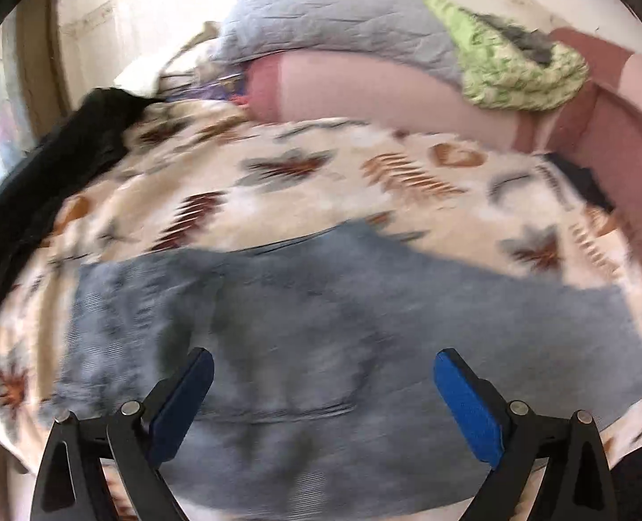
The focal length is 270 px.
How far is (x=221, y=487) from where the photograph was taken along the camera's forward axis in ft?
0.350

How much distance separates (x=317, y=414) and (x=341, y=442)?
0.077 ft

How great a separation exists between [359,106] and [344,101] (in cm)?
3.6

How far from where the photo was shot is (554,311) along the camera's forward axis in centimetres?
22.3

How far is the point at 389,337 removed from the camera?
0.624 feet

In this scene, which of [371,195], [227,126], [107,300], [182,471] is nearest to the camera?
[182,471]

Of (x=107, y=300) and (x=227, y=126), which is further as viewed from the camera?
(x=227, y=126)

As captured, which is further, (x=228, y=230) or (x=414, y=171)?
(x=414, y=171)

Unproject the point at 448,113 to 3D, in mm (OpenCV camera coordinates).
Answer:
(311, -367, 553)

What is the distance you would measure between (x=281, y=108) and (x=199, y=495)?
702 millimetres

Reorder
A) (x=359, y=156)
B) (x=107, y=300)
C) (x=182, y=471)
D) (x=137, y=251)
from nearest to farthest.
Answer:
(x=182, y=471) < (x=107, y=300) < (x=137, y=251) < (x=359, y=156)

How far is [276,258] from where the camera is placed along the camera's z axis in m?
0.230

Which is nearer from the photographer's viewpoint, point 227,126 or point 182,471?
point 182,471

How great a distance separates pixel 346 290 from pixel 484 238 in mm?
210

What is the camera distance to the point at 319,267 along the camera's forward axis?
232mm

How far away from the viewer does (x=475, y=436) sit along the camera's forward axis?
6.2 centimetres

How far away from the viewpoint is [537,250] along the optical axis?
295mm

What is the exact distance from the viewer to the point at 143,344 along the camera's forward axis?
0.164m

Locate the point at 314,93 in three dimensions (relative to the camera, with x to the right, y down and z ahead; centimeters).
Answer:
(-1.6, -39.8, 56.4)

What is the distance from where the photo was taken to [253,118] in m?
0.607

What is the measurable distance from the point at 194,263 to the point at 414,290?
0.187 m

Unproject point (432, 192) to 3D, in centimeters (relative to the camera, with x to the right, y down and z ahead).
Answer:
(16.1, -10.0, 36.6)

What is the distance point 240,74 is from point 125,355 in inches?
26.44
